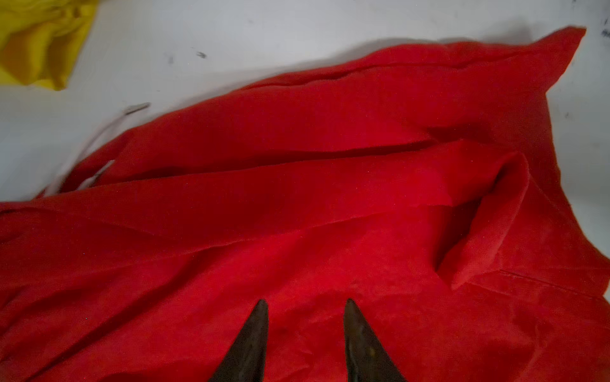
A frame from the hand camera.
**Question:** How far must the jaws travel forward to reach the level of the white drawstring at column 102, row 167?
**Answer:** 0.081 meters

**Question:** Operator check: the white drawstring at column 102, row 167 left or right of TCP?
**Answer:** left

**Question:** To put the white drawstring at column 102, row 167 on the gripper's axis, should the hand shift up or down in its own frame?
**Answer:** up

